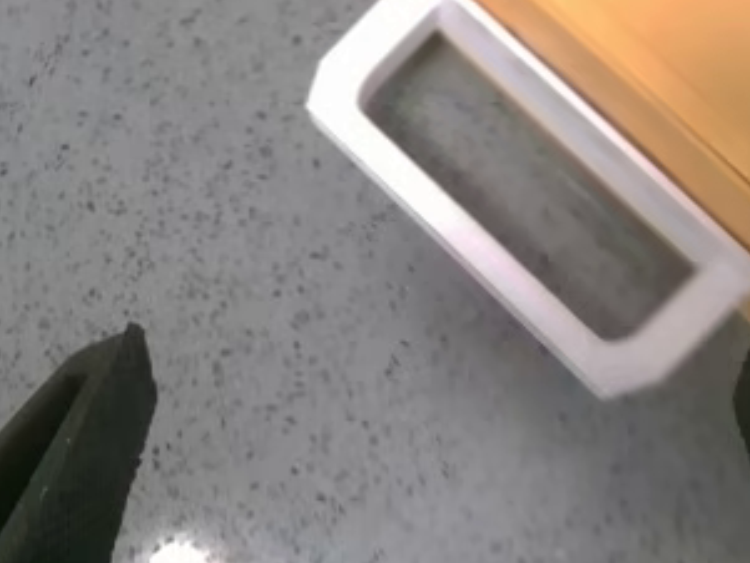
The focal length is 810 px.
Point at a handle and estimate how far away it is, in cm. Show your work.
Location: (424, 6)
Opposite edges: (352, 27), (696, 345)
Apparent size = sqrt((696 - 352)^2 + (345 - 27)^2) = 468 px
Physical size ≈ 14.5 cm
Distance from the camera = focal length * physical size / apparent size = 810 * 14.5 / 468 = 25.1 cm
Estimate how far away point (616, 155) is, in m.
0.239
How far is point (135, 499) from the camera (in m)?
0.298
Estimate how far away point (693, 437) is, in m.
0.281
